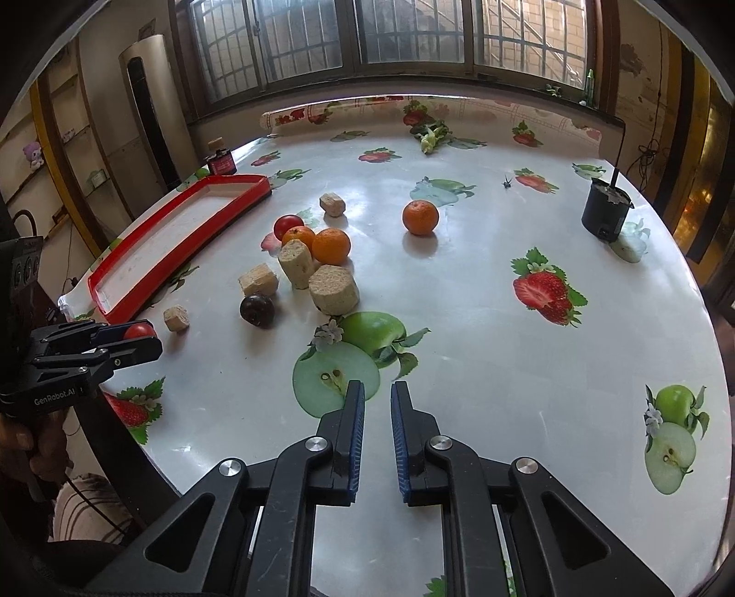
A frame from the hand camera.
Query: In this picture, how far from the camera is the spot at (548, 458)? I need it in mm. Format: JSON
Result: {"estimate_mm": 131}
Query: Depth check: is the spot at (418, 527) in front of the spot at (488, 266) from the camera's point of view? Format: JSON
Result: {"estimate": true}
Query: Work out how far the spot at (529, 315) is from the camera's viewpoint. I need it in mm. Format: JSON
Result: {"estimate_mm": 199}
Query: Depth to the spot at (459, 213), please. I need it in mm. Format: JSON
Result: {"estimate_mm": 296}
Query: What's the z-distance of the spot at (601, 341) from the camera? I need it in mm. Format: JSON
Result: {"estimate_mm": 174}
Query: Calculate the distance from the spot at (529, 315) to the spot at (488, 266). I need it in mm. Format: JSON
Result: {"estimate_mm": 62}
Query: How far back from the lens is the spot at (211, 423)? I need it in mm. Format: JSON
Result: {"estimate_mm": 165}
